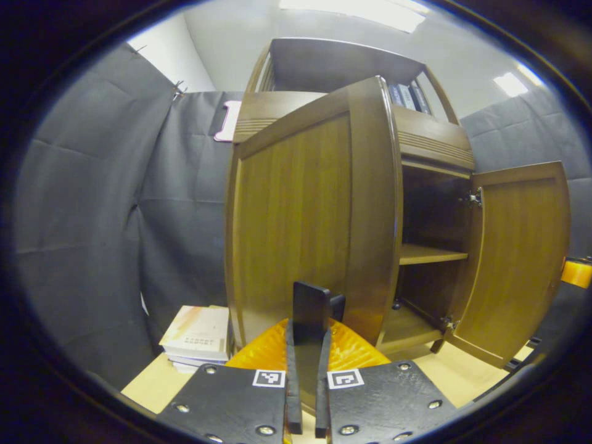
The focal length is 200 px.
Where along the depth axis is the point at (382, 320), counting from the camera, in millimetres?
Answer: 121 millimetres, roughly.
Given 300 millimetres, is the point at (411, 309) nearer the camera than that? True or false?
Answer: false
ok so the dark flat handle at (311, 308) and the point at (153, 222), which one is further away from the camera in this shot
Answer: Probably the point at (153, 222).
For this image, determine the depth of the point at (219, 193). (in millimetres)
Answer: About 856 millimetres.
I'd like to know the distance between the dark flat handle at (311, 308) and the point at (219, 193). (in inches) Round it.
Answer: About 34 inches apart.
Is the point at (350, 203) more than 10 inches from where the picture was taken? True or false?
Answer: false
